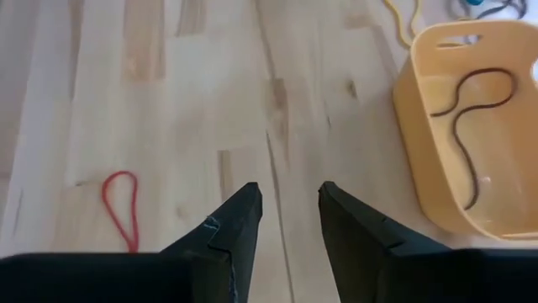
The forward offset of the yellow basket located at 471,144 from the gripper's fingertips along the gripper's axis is twelve centimetres.
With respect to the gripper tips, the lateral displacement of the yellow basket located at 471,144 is sixteen centimetres right.
